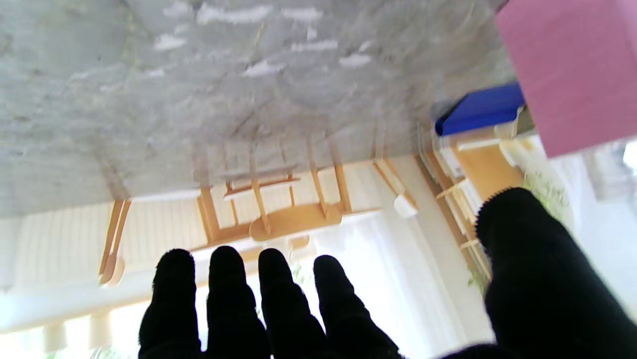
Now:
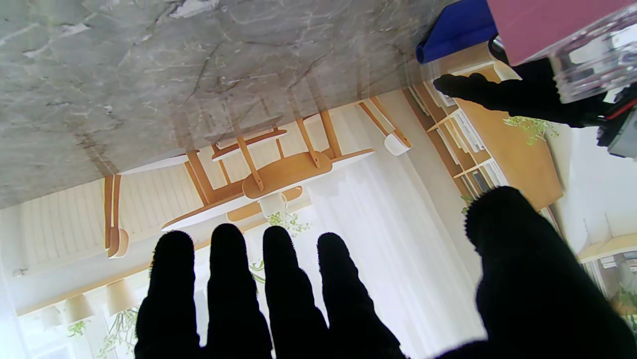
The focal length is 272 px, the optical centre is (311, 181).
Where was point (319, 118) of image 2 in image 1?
[333, 172]
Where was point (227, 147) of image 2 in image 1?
[240, 188]
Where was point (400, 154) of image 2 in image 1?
[409, 217]
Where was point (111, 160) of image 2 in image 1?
[128, 186]
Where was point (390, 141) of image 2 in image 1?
[399, 202]
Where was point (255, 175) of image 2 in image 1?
[263, 219]
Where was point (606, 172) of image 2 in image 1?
[609, 260]
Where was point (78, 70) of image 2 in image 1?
[139, 106]
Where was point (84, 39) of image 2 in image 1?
[157, 82]
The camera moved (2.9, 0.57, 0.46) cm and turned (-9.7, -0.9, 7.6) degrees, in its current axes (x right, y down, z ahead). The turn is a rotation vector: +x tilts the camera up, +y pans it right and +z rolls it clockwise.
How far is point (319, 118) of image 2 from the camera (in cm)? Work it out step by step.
Match in image 1: (333, 172)
Lens distortion: small
With the camera's turn undone = (333, 172) rotated by (9.7, 0.9, -7.6) degrees = (333, 122)
Parallax in x = 333 - 319 = 14 px
Pixels from centre = 333 - 311 = 22 px
Depth = (focal length * move right - pixels from centre * move ahead) / parallax = (272 * 2.9 - 22 * 0.46) / 14 = (788.8 - 10.12) / 14 = 778.68 / 14 = 55.6 cm
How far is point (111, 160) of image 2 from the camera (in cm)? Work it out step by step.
Match in image 1: (128, 186)
Lens distortion: small
With the camera's turn undone = (128, 186) rotated by (9.7, 0.9, -7.6) degrees = (133, 164)
Parallax in x = 133 - 111 = 22 px
Pixels from centre = 133 - 311 = -178 px
Depth = (focal length * move right - pixels from centre * move ahead) / parallax = (272 * 2.9 - (-178) * 0.46) / 22 = (788.8 - (-81.88)) / 22 = 870.68 / 22 = 39.6 cm
